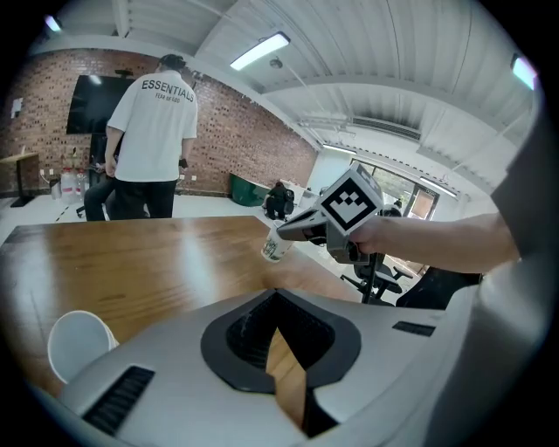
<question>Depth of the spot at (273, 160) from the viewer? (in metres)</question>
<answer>Roughly 3.757 m from the viewpoint.</answer>
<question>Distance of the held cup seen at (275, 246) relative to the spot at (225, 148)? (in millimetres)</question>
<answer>About 3060 mm apart.</answer>
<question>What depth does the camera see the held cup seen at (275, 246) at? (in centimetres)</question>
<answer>29.7 cm.</answer>
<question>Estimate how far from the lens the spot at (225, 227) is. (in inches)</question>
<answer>19.4 in, roughly.</answer>
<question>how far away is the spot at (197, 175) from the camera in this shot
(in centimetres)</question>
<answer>That's 248.1 cm.</answer>
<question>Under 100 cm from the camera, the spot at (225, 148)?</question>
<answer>nope</answer>
